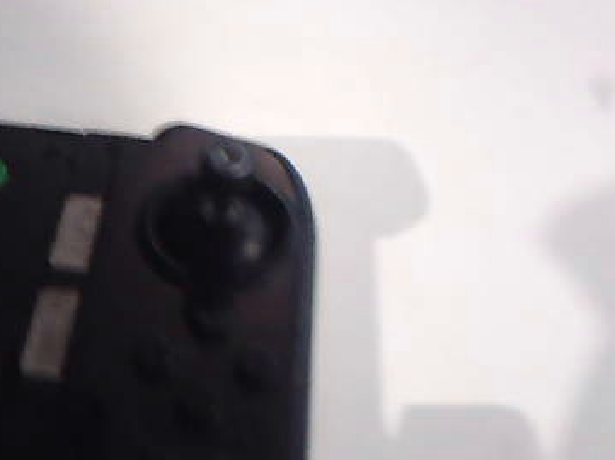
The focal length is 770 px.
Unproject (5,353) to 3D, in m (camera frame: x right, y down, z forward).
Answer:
(-0.058, 0.024, 0.144)

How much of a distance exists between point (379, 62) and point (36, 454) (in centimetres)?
16.9

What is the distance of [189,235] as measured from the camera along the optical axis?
0.152 m

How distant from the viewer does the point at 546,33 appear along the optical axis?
27.7 cm

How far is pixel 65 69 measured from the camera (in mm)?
236

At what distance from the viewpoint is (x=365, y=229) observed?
21.3cm

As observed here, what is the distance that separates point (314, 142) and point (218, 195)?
3.09 inches

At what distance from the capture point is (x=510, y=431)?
0.182 metres

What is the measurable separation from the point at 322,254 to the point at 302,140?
0.041 meters

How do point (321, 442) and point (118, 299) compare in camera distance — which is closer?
point (118, 299)

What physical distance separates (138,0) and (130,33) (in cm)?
1.7

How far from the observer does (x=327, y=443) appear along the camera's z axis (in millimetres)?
173

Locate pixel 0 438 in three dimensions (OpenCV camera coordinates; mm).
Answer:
(-57, 39, 137)

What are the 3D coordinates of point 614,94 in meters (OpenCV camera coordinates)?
(0.096, -0.042, 0.262)

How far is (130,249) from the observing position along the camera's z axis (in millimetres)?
150

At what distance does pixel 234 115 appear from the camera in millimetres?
234

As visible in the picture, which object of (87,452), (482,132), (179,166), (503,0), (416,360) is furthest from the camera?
(503,0)

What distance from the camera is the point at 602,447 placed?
0.183m

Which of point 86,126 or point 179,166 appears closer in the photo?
point 179,166

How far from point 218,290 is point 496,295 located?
0.292ft

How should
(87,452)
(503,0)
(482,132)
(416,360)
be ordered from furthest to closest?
(503,0) > (482,132) > (416,360) > (87,452)

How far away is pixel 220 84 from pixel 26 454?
0.137 m

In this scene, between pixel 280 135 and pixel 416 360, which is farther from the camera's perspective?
pixel 280 135
